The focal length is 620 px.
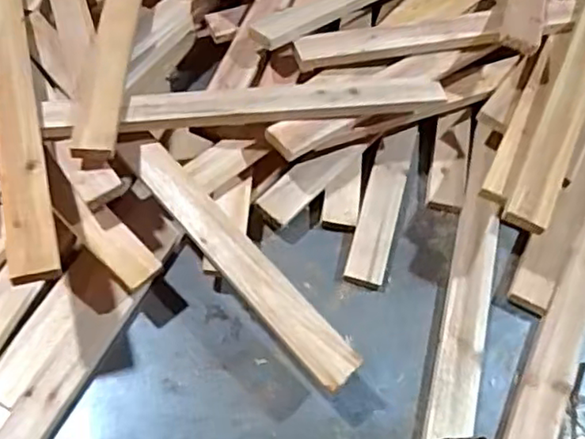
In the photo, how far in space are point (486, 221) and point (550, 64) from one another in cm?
21.3

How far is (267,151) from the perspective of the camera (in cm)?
67.4

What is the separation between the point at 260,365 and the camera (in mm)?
610

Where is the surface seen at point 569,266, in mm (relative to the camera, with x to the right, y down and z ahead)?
(285, 49, 675)

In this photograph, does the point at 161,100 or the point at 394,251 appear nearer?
the point at 161,100

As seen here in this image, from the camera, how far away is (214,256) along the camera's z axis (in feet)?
1.915

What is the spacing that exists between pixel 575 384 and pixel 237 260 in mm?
340

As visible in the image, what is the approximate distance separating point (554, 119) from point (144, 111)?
1.381ft

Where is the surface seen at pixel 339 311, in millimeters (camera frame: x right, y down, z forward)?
(48, 95, 652)

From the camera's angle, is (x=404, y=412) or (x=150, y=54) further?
(x=150, y=54)

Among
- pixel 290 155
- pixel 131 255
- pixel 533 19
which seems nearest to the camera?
pixel 131 255

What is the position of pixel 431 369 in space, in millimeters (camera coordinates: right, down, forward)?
(133, 146, 625)

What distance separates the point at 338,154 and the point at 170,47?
243 millimetres

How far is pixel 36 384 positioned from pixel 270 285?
234 millimetres

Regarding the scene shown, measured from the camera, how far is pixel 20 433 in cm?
53.2

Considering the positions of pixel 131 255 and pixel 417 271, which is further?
pixel 417 271

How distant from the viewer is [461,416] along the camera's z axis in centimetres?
59.2

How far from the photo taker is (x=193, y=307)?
2.060ft

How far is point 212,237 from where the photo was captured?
59.4 cm

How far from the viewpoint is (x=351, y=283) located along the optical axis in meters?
0.664

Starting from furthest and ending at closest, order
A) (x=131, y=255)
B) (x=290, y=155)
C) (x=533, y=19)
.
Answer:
1. (x=533, y=19)
2. (x=290, y=155)
3. (x=131, y=255)

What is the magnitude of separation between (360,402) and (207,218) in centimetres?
22.8

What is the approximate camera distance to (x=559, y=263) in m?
0.674
